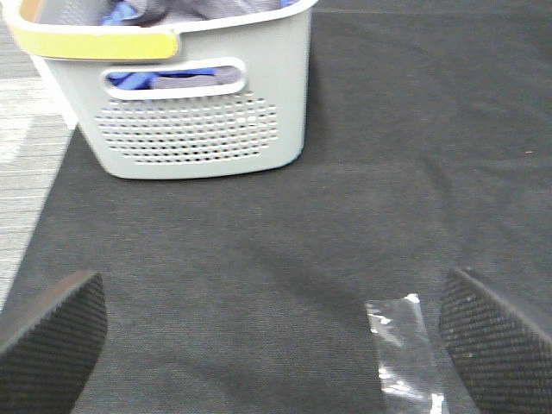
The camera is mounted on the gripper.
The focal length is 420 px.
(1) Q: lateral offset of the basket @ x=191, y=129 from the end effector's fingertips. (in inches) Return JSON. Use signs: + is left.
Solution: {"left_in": 3.0}
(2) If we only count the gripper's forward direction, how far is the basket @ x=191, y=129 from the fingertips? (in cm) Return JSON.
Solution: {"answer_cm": 30.6}
